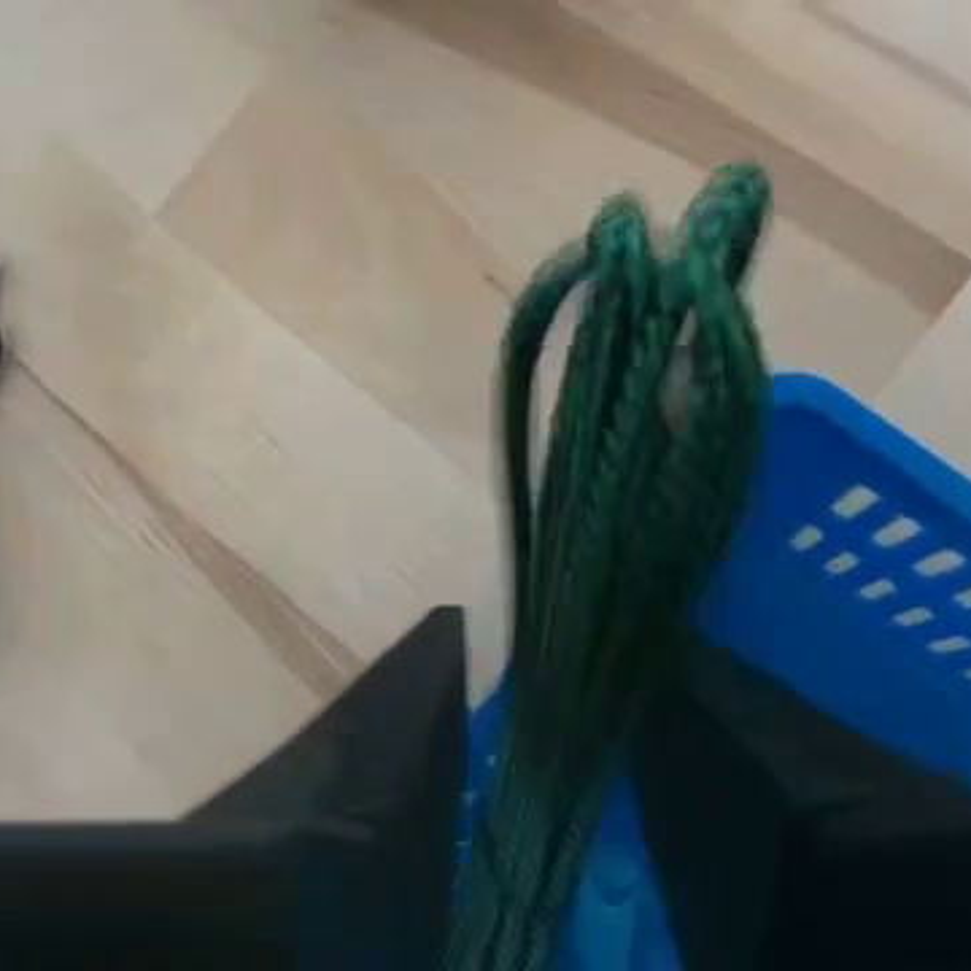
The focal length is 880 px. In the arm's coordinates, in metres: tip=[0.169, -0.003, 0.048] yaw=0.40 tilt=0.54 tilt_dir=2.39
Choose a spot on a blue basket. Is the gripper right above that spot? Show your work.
Blue basket: pixel (931, 675)
Going straight down, the gripper lands at: (548, 639)
Gap right in the picture ≈ 0.058 m
Gap up in the picture ≈ -0.008 m
Picture right, in the arm's axes = (cos(yaw), sin(yaw)) = (cos(0.40), sin(0.40)) = (0.921, 0.389)
Picture up, in the arm's axes = (-sin(yaw), cos(yaw)) = (-0.389, 0.921)
Move = gap right × picture right + gap up × picture up = 0.058 × (0.921, 0.389) + (-0.008) × (-0.389, 0.921) = (0.057, 0.015) m
Goal = tip + move = (0.169, -0.003) + (0.057, 0.015) = (0.226, 0.012) m
Length of the move = √(0.057² + 0.015²) = 0.059 m
Lined up (within 0.02 m)? 0.059 ≥ 0.02, so no
